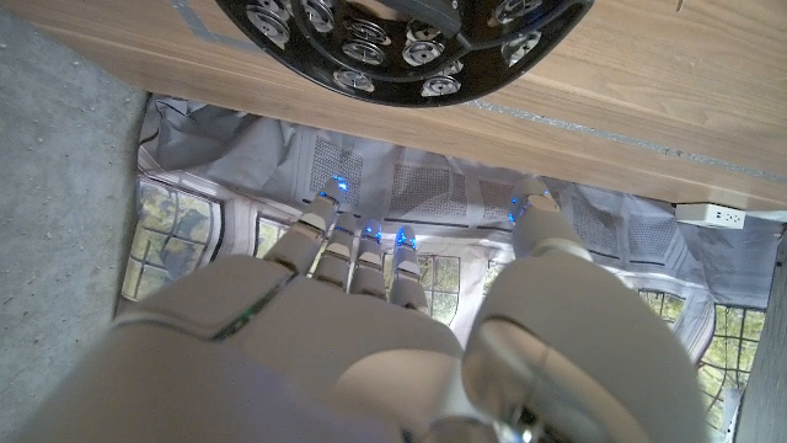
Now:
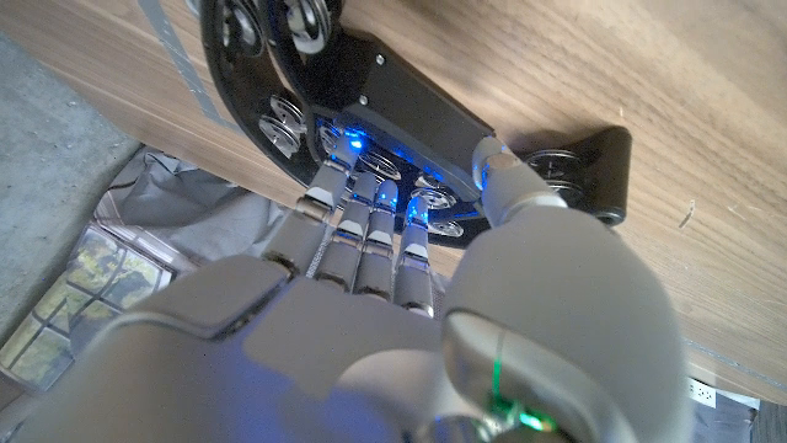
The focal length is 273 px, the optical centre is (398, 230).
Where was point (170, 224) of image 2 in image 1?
[202, 162]
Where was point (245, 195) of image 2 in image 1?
[256, 121]
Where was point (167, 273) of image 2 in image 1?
[216, 205]
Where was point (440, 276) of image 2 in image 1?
[456, 159]
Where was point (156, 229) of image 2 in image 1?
[193, 169]
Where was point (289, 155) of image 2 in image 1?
[283, 46]
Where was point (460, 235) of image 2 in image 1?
[458, 90]
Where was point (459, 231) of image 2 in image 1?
[457, 86]
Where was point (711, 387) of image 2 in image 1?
[741, 210]
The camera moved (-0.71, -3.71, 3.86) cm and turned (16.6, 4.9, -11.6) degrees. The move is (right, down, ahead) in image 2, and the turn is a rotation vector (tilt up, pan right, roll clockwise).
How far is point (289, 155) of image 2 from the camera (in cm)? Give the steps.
Match in image 1: (283, 46)
Lens distortion: small, but non-square pixels can throw off triangulation
Estimated depth ≈ 21.9 cm
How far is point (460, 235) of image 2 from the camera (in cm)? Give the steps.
Match in image 1: (458, 90)
Lens distortion: small, but non-square pixels can throw off triangulation
Estimated depth ≈ 24.6 cm
